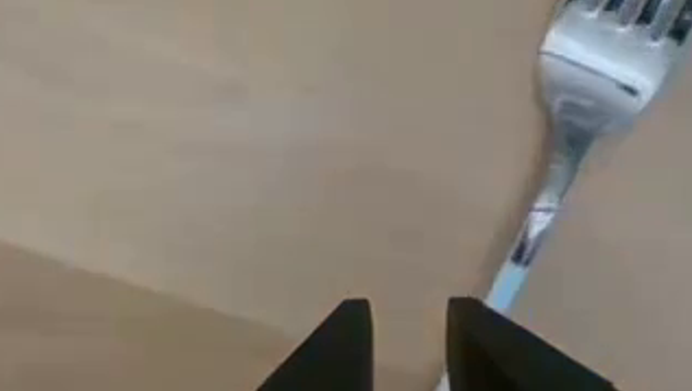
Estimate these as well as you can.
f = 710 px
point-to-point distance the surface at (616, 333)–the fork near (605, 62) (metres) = 0.057
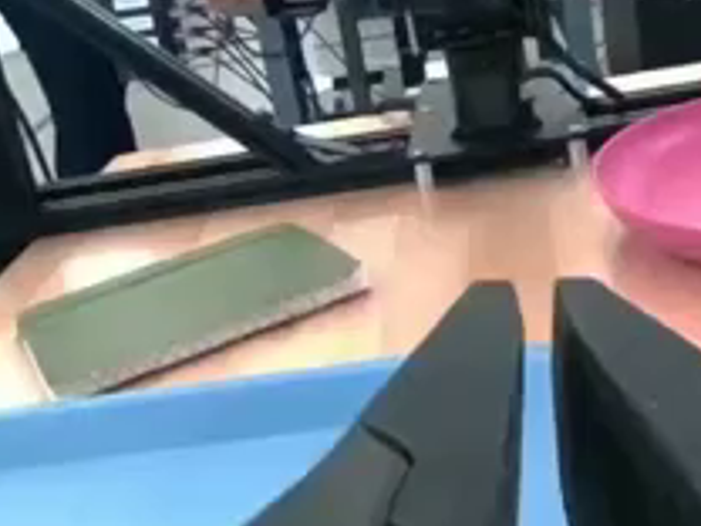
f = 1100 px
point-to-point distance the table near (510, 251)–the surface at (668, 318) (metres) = 0.133
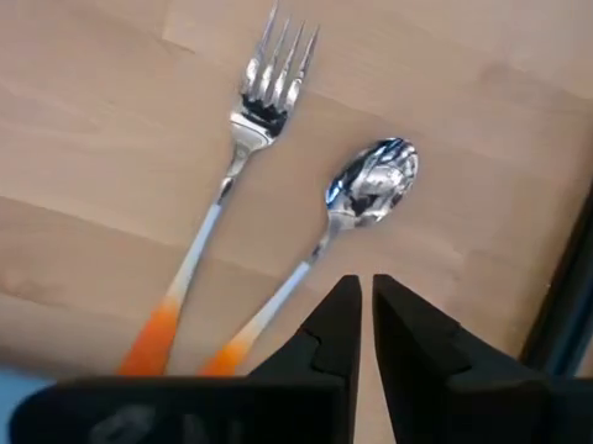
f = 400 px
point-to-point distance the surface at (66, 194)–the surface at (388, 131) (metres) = 0.165
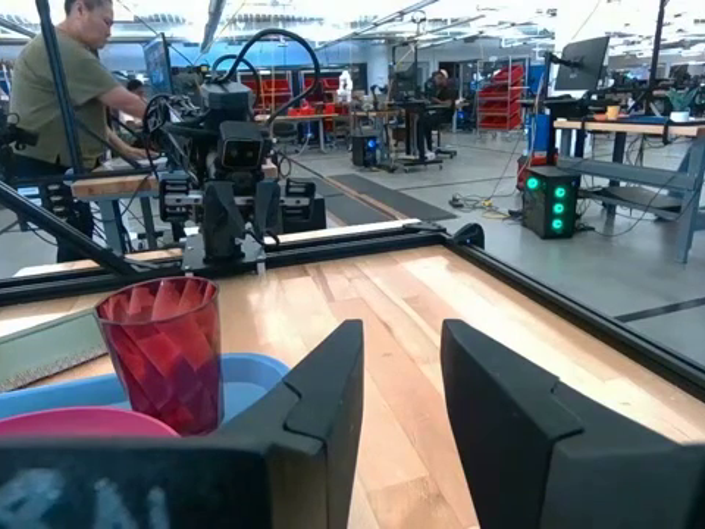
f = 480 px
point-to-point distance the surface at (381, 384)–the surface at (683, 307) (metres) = 2.435
